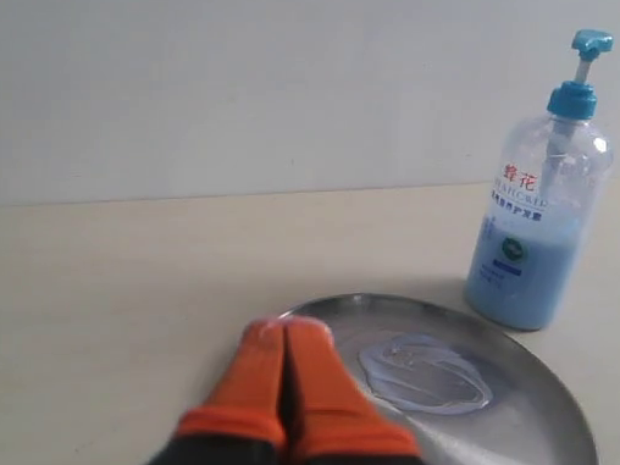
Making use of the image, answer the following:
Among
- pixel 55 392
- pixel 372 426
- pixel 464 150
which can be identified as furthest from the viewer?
pixel 464 150

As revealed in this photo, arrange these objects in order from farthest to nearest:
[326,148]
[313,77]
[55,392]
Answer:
[326,148] → [313,77] → [55,392]

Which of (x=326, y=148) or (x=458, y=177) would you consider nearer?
(x=326, y=148)

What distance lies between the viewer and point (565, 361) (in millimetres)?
531

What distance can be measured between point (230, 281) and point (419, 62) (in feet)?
1.158

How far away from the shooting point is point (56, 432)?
40.8cm

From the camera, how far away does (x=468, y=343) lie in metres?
0.530

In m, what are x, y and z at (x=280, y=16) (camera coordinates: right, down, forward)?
(-0.032, -0.232, 0.639)

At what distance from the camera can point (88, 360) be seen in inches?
18.47

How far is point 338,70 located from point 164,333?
36.7 centimetres

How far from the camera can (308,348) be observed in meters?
0.104

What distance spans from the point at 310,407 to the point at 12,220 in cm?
64.0

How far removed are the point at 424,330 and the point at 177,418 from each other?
22.9 centimetres

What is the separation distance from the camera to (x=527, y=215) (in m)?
0.512

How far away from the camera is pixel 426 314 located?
550mm

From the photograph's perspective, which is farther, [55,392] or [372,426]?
[55,392]

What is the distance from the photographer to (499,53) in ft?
2.446

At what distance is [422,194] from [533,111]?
0.606ft

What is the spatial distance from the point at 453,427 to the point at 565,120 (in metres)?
0.257

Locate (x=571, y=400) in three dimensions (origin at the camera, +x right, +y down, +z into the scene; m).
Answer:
(0.195, 0.126, 0.469)

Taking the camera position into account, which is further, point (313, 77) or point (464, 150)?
point (464, 150)

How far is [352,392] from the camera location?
0.303 feet

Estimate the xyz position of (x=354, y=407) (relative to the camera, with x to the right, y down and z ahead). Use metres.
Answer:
(0.006, 0.025, 0.088)
